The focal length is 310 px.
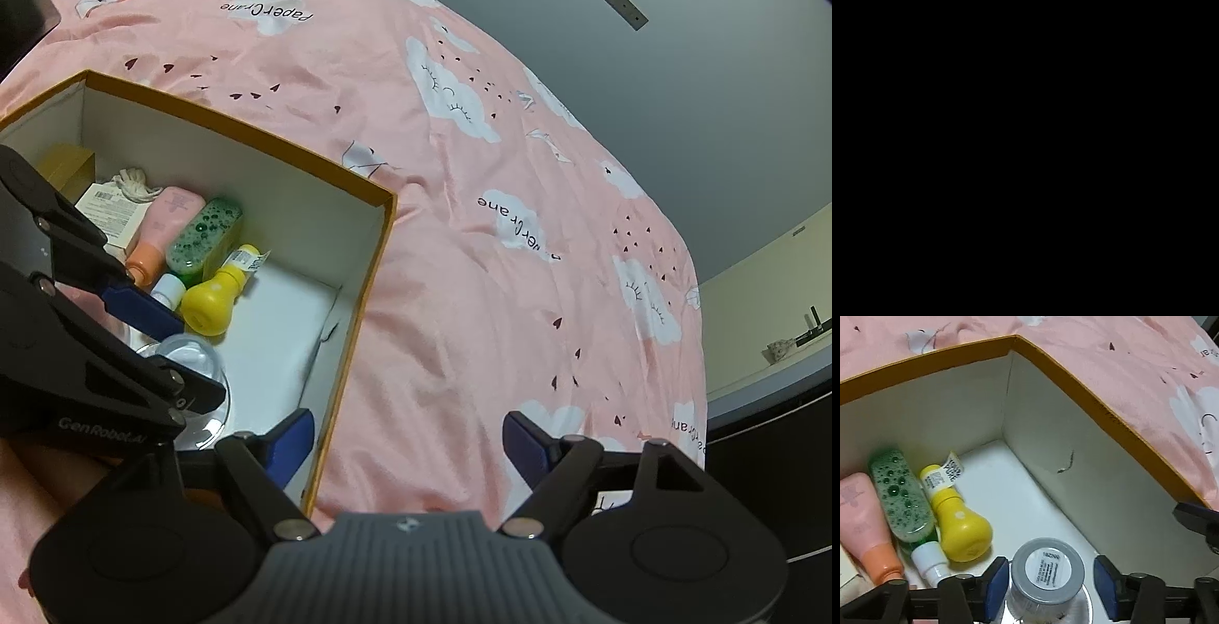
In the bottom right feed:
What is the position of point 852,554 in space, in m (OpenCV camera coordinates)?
(-0.124, 0.056, 0.182)

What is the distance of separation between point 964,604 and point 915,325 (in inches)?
15.12

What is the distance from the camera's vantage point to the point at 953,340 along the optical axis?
0.33 m

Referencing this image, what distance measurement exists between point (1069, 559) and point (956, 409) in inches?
5.86

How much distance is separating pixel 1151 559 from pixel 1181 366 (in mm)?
475

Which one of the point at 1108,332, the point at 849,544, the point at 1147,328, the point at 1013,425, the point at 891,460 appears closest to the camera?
the point at 849,544

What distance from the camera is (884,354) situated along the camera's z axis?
0.823 feet

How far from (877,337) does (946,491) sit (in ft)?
0.78

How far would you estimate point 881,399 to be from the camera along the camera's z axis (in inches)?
7.20

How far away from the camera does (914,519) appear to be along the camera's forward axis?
7.47 inches

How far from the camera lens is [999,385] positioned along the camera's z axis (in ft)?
0.80

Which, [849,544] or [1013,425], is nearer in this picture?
[849,544]

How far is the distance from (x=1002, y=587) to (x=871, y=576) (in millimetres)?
106

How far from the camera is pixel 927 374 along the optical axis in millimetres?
194

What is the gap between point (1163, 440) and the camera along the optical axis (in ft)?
0.87

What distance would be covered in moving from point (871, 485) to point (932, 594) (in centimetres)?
14.2

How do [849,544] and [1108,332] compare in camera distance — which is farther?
[1108,332]

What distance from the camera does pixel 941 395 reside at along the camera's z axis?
21.4 cm

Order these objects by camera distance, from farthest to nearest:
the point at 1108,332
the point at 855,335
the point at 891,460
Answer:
the point at 1108,332 → the point at 855,335 → the point at 891,460

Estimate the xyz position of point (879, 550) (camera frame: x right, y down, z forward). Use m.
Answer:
(-0.100, 0.051, 0.181)

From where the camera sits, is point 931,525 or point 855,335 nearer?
point 931,525

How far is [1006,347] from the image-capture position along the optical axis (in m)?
0.22

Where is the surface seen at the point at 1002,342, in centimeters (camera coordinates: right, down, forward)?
(-2.1, -9.5, 21.4)
